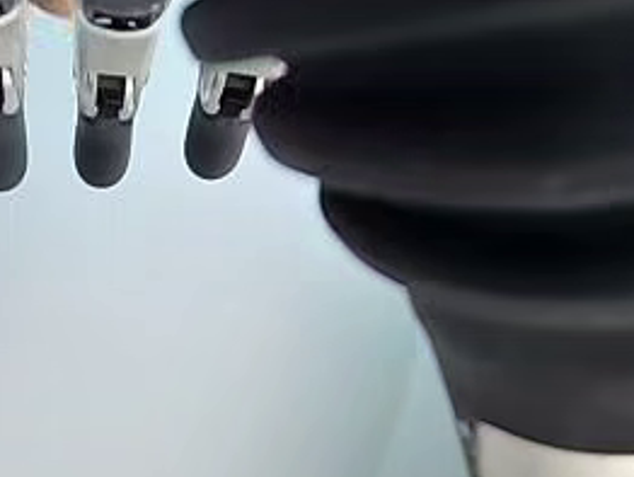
How far back from the lens is the point at <494, 345>, in cm?
8.4 cm.
Along the viewing direction, how far away is the point at <625, 3>, in cm?
6.0 cm.
the depth at the point at <567, 282>, in cm?
7.2 cm.
Please tell me the depth of the point at <521, 274> as seen from the camera. Answer in cm.
7.3 cm.
quick q: the point at <502, 165> under 20 cm from the cam?
Yes.
Find the depth of the point at <574, 439>. Answer in cm.
9.1 cm.
Could you estimate how far the point at <349, 202> is from the camera, in cm?
8.4 cm.
need distance the point at <349, 202> to the point at <494, 345>
Answer in cm.
2.2 cm.
